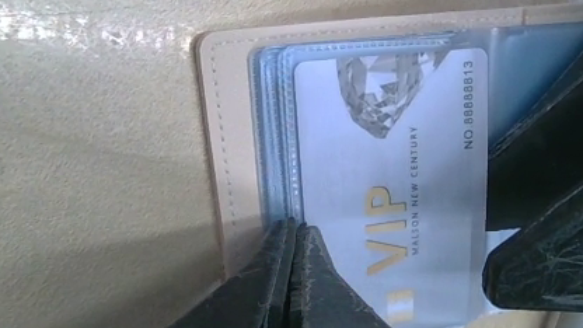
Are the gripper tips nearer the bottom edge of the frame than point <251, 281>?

No.

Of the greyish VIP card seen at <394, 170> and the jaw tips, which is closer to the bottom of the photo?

The jaw tips are closer to the bottom edge than the greyish VIP card seen at <394, 170>.

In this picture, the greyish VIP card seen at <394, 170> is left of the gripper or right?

Going by the photo, right.

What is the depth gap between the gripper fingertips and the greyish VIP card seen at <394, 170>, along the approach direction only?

15 millimetres along the approach axis.

